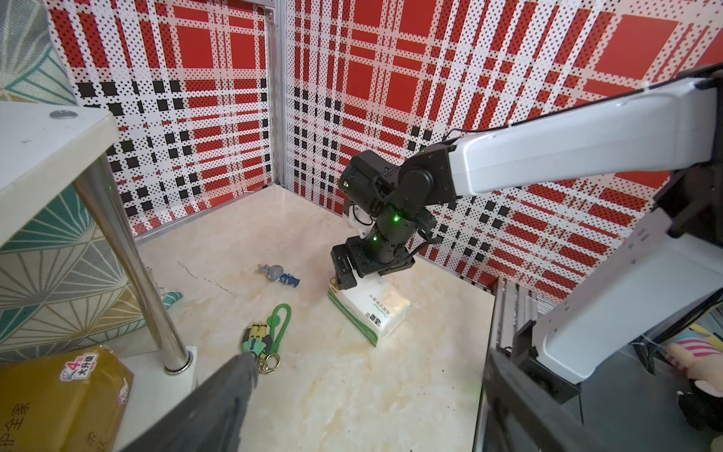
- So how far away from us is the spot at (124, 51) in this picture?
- 45 centimeters
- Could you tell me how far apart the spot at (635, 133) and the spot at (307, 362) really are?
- 46 centimeters
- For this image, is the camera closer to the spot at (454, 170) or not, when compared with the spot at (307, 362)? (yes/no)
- Yes
